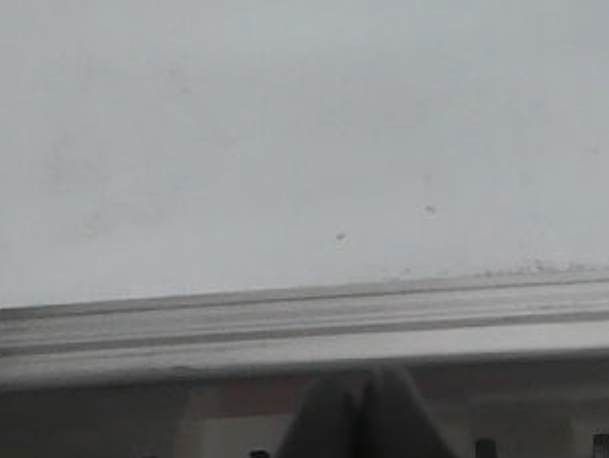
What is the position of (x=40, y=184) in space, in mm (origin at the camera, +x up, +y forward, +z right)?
(11, 245, -65)

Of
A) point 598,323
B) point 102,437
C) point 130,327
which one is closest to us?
point 598,323

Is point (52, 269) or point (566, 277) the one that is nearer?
point (566, 277)

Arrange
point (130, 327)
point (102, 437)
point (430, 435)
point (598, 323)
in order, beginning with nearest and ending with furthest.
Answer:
point (430, 435) < point (598, 323) < point (130, 327) < point (102, 437)

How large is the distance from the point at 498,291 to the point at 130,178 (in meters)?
0.093

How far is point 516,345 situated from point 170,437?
170mm

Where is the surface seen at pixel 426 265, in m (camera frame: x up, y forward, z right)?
(-0.009, 0.225, 0.028)

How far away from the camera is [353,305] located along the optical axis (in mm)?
227

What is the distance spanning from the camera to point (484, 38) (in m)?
0.226

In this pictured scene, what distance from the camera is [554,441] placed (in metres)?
0.335

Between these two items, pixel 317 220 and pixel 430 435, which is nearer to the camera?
pixel 430 435

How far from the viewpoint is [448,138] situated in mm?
227

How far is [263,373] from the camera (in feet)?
0.755

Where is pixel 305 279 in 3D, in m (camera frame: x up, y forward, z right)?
(-0.012, 0.231, 0.000)

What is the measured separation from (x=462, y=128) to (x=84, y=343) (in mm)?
104

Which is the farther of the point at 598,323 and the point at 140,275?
the point at 140,275

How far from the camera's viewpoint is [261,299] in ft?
0.761

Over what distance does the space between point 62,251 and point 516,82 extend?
0.117 metres

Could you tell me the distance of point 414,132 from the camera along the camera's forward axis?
0.750ft

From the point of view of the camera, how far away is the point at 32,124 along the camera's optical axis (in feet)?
0.808

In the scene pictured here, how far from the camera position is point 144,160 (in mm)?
241

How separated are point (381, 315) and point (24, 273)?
0.290 feet

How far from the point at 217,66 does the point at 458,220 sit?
7.0 centimetres
